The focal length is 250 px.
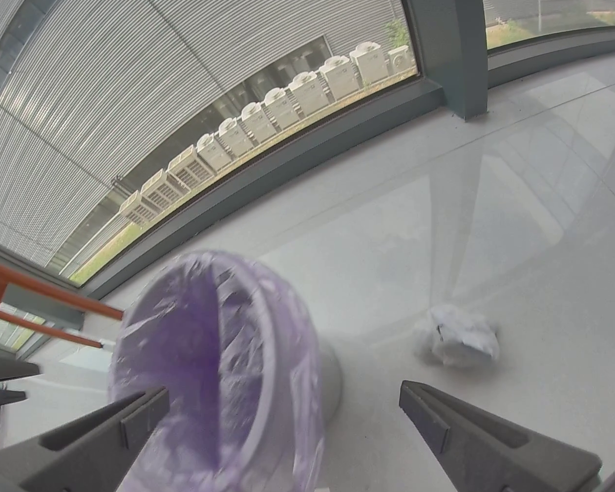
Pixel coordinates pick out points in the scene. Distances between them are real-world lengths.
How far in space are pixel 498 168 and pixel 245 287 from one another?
19.16 inches

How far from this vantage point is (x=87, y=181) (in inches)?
20.58

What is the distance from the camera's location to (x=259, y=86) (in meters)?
0.495

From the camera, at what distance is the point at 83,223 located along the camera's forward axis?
0.611 metres

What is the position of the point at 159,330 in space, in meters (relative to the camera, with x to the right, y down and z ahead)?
(-0.169, 0.095, 0.251)

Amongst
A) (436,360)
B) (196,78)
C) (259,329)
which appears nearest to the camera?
(259,329)

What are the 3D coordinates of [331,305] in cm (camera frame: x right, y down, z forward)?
(4.0, 9.8, 41.3)

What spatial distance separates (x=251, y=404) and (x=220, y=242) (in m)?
0.509

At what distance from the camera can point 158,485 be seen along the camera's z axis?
0.130 meters

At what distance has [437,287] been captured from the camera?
1.172ft

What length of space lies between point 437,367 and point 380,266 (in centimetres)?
17.9

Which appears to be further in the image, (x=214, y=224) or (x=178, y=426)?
(x=214, y=224)

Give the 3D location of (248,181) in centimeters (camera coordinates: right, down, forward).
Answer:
(-14.0, -15.6, 59.7)

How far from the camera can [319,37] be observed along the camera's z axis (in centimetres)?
44.1

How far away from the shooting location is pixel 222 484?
12.1 cm

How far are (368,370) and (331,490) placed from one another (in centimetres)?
18.5

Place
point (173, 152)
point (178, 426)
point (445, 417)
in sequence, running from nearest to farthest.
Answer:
point (445, 417) < point (178, 426) < point (173, 152)

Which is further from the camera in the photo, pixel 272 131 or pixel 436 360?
pixel 272 131

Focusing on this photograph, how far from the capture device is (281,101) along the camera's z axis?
0.534 metres

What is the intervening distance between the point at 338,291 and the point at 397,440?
0.242 meters

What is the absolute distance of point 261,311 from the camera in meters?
0.178

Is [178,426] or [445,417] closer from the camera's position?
[445,417]

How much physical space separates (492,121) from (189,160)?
707 mm
